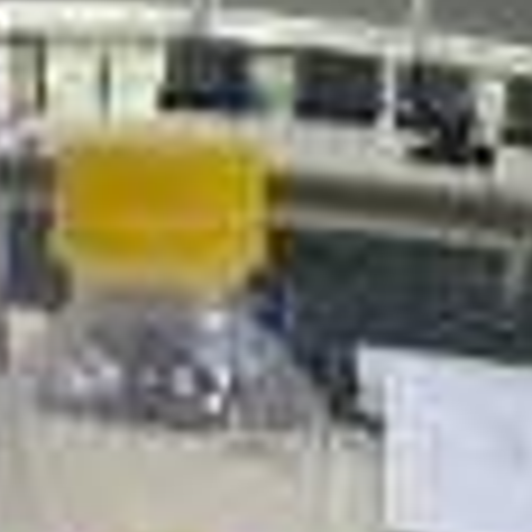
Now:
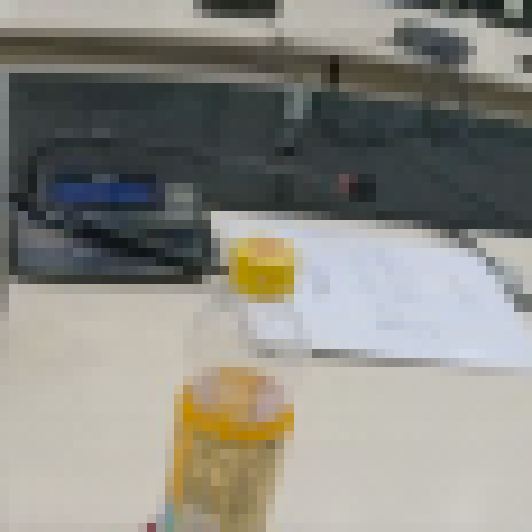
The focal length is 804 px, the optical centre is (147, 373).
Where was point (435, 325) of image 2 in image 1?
out of view
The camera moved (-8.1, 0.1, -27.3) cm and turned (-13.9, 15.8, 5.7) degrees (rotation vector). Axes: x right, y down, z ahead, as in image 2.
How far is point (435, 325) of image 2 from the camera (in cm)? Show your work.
In image 1: out of view, so can't triangulate
Depth by eye: about 73.0 cm
